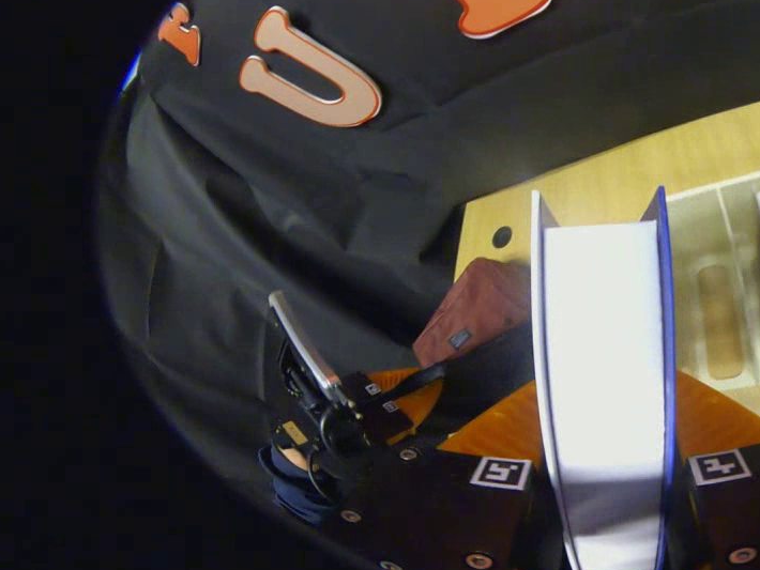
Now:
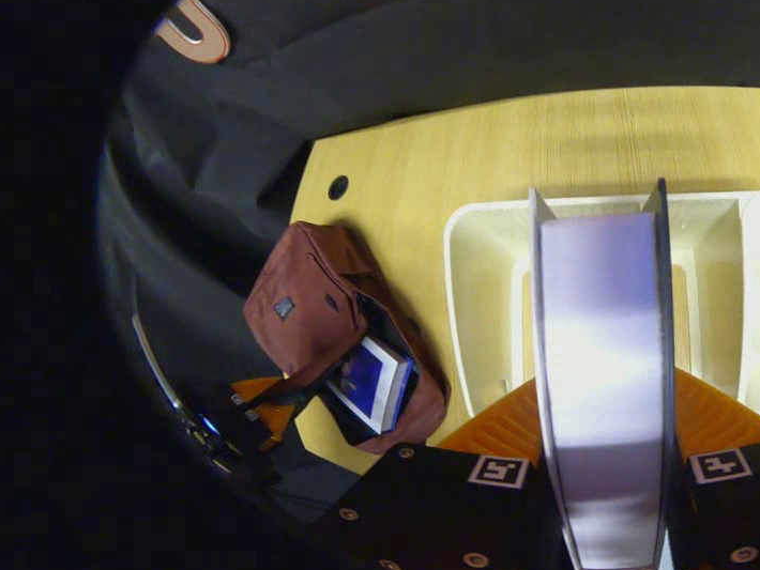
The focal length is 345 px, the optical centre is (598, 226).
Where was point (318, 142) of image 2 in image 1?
[471, 203]
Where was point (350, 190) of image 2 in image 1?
[515, 238]
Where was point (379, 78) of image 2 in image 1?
[536, 127]
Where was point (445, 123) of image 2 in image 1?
[596, 164]
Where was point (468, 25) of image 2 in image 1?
[614, 70]
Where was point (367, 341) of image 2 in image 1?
hidden
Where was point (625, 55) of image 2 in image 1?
[737, 76]
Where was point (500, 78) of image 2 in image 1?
[642, 115]
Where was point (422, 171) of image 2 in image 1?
[587, 206]
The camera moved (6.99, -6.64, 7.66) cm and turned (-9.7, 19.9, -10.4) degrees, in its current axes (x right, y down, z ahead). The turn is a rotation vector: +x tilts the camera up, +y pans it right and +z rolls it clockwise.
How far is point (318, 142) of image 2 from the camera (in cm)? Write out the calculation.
In image 1: (471, 203)
Lens distortion: too large to triangulate
Depth: about 55.1 cm
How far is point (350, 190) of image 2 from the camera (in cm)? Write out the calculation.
In image 1: (515, 238)
Lens distortion: too large to triangulate
Depth: about 50.8 cm
